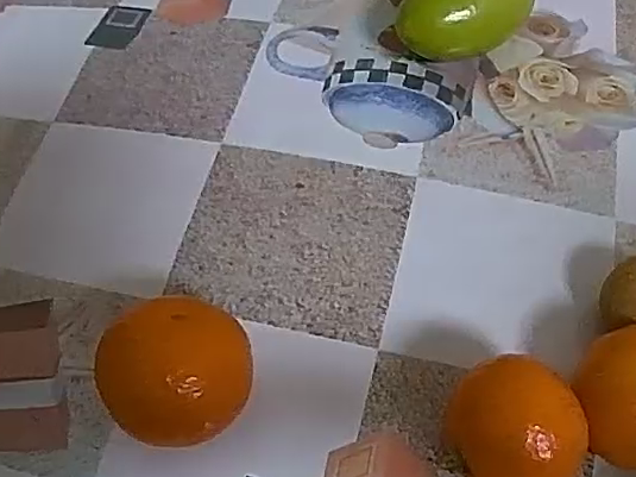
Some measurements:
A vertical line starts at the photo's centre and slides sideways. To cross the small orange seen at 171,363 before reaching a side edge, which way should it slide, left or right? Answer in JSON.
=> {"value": "left"}
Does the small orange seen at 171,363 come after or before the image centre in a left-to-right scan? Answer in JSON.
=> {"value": "before"}
